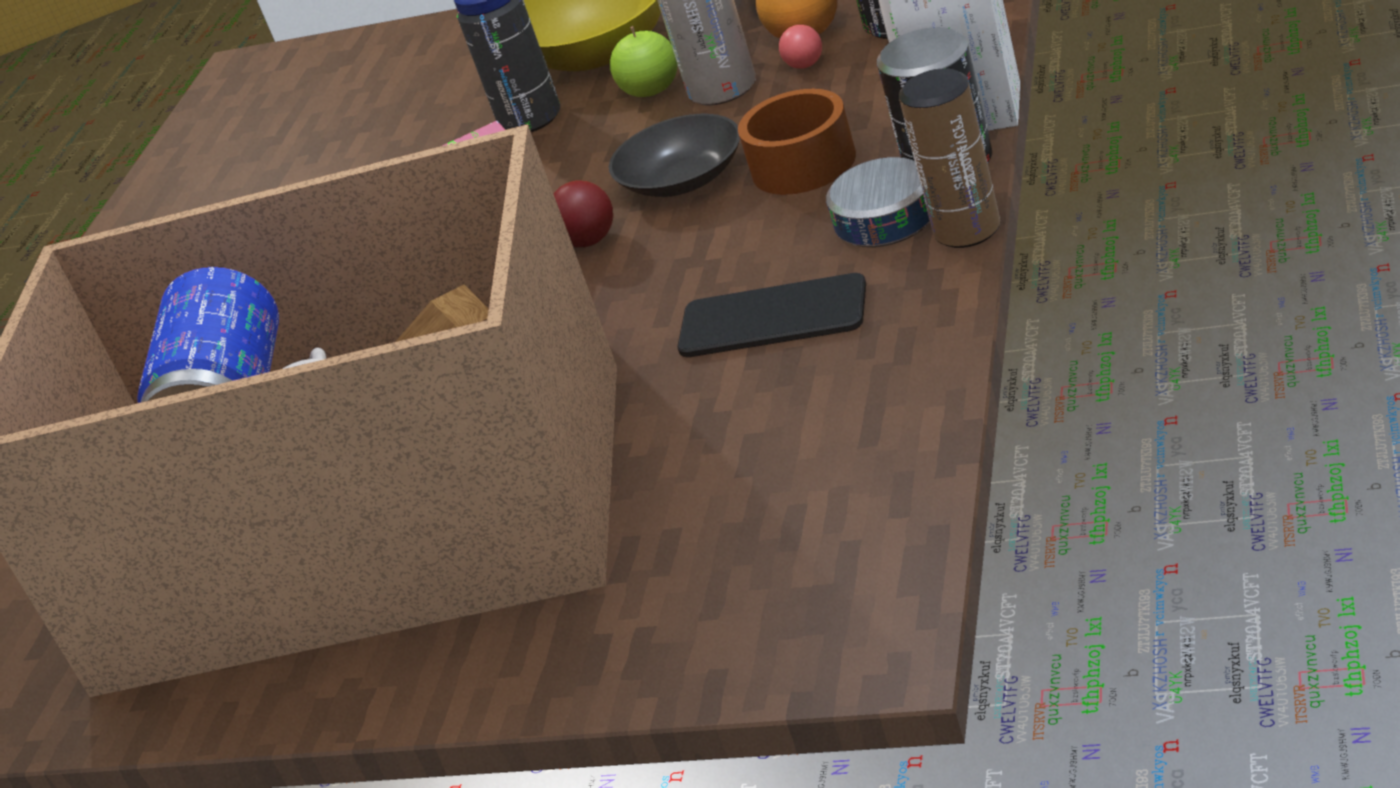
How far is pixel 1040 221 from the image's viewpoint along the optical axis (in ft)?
10.276

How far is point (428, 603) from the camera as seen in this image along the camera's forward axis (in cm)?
143.9

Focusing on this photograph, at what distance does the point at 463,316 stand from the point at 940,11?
20.06 inches

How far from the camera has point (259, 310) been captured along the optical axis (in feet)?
4.833

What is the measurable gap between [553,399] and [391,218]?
238mm

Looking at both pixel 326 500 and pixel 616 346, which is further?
pixel 616 346

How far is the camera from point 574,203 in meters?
1.765

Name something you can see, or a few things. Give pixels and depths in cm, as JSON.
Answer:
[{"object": "ball", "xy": [584, 212], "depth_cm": 176.5}]

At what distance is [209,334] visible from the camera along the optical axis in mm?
1425

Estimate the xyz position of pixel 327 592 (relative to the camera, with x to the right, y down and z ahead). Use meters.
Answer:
(-0.253, 0.135, 1.433)

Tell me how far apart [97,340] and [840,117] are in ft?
2.056

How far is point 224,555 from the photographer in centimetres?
141.4

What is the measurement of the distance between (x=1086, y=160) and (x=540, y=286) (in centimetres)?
194.4

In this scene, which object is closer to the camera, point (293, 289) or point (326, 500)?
point (326, 500)

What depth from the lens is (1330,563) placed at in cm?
240.3

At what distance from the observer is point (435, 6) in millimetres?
3101

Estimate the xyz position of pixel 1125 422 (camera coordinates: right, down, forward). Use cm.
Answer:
(54.4, 3.6, 270.4)

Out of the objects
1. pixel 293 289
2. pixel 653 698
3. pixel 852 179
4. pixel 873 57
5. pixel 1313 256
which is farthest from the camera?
pixel 1313 256
